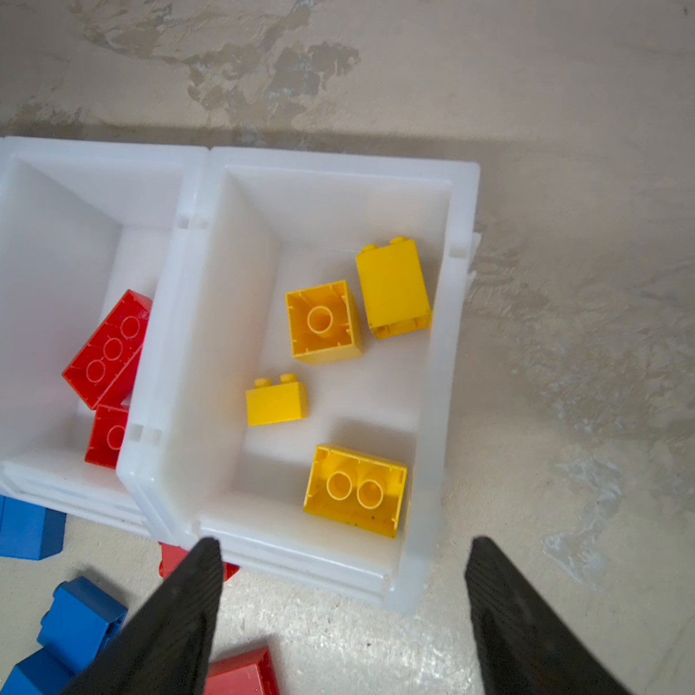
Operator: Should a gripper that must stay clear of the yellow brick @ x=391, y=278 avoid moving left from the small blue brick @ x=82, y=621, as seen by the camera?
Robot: no
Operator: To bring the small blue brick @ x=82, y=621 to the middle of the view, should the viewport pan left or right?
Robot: left
